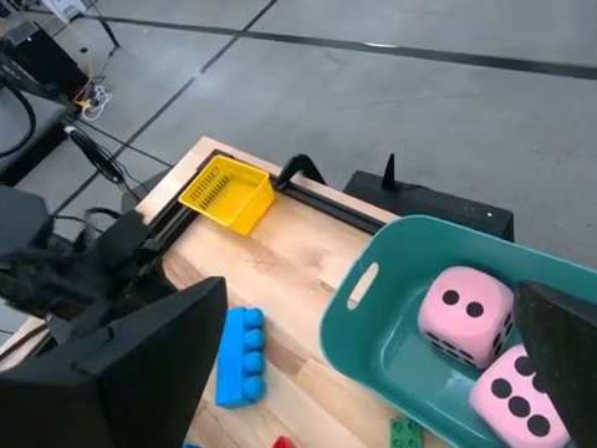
(1) If this photo were mirrored side-to-side, on which side of centre would the pink die seen at (465, 324) be: left or right?
Solution: Left
(2) For the pink die seen at (465, 324) to stay on its side of the gripper but get farther away, must it move left or right in the camera's view?
Solution: Right
